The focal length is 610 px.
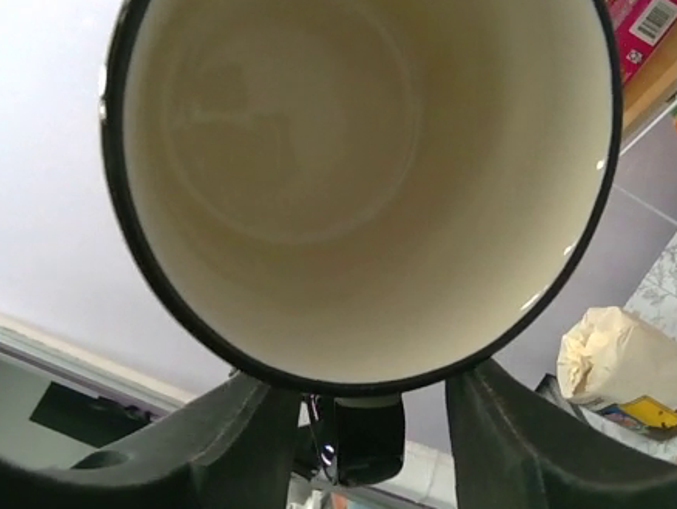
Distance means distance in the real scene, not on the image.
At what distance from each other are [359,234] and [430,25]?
47 millimetres

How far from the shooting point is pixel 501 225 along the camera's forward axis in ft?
0.395

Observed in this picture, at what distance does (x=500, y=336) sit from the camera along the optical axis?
0.109 meters

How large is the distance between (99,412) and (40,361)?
7.01 inches

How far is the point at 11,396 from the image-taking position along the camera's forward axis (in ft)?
10.672

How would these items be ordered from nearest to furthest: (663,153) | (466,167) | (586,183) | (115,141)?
(115,141), (586,183), (466,167), (663,153)

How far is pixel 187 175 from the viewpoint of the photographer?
12.3 centimetres

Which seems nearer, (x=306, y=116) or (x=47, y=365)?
(x=306, y=116)

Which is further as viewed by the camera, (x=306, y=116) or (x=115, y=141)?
(x=306, y=116)

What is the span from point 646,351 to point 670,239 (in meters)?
0.300

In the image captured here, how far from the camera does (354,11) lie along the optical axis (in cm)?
12.4

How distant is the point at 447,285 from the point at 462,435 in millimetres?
29

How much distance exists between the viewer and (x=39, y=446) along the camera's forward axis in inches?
124.45

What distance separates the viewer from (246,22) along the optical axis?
0.120 meters

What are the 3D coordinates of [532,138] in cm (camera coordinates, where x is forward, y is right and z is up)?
(11.8, 3.8, 2.3)

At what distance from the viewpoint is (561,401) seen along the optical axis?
2.793ft

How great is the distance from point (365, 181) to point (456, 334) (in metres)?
0.045

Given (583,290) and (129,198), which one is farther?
(583,290)

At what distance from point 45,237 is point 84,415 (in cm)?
33.6

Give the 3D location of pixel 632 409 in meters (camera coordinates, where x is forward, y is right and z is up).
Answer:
(0.609, 0.307, -0.161)

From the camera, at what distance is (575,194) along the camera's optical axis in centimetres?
11.0

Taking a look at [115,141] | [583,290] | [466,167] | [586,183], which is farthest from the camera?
[583,290]

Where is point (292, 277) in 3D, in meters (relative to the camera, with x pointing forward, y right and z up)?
(0.130, -0.009, -0.005)
